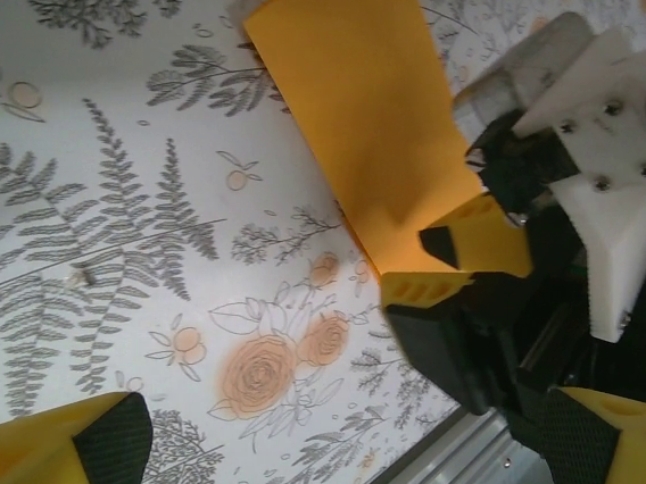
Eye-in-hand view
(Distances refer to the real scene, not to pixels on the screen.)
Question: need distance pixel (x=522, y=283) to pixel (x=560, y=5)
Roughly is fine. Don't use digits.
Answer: twenty-eight centimetres

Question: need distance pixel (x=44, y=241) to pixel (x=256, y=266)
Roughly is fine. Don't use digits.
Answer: eight centimetres

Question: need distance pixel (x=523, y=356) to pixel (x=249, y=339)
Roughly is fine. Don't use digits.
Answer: twelve centimetres

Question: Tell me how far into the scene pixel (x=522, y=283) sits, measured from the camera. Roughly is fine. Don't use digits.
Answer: fourteen centimetres

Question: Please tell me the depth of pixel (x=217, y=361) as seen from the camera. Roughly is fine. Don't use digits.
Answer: nineteen centimetres

